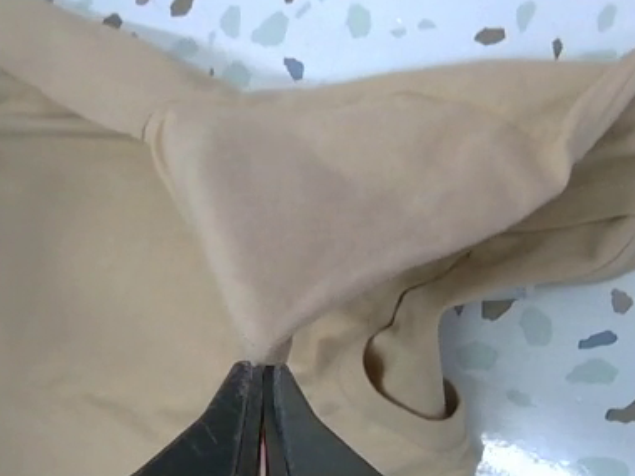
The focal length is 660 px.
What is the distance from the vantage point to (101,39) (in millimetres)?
422

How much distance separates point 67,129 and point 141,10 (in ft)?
0.301

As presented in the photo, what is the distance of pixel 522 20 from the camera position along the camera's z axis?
0.324 meters

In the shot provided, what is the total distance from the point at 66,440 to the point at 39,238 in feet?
0.464

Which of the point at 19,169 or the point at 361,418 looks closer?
the point at 361,418

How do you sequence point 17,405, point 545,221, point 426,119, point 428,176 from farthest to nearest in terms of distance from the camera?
point 17,405 > point 545,221 > point 426,119 > point 428,176

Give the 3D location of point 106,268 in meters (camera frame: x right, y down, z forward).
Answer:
(-0.138, 0.020, 0.420)

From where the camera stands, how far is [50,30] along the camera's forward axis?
443 millimetres

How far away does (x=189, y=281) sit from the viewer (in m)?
0.391

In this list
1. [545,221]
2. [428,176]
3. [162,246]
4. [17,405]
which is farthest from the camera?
[17,405]

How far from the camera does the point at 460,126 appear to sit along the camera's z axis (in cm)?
25.6

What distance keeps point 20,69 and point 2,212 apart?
4.03 inches

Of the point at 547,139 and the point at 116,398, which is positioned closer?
the point at 547,139

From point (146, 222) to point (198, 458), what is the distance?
1.109 ft

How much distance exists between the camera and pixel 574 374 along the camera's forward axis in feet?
1.000

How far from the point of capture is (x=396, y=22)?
0.350 meters

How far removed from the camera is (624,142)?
0.924ft

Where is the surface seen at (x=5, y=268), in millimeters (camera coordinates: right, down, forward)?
(-226, 21, 461)

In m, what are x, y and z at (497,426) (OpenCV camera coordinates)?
(0.086, 0.091, 0.317)

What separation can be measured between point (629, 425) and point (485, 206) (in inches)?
5.36

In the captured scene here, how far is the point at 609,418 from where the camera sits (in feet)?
0.976

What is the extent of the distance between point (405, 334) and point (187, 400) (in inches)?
6.30
